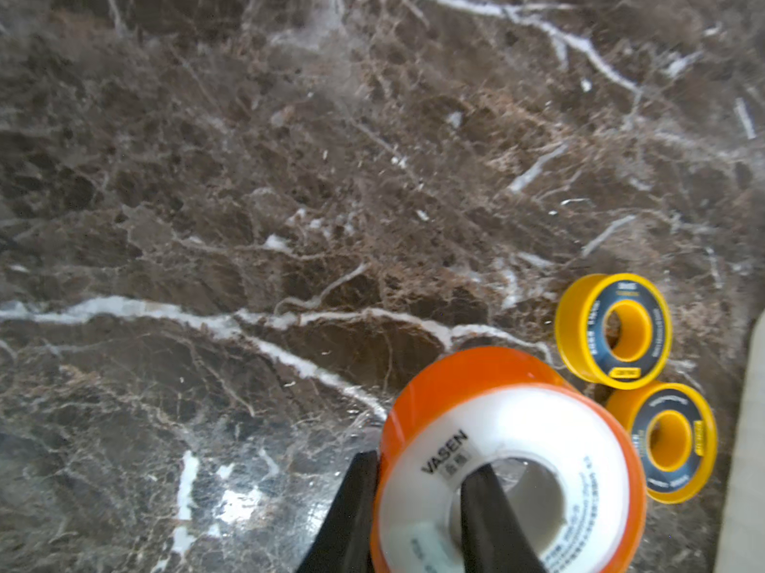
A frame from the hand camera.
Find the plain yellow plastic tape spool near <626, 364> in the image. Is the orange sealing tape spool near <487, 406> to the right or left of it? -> Left
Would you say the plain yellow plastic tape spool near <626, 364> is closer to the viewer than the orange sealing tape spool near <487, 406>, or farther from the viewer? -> Farther
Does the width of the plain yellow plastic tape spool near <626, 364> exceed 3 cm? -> Yes
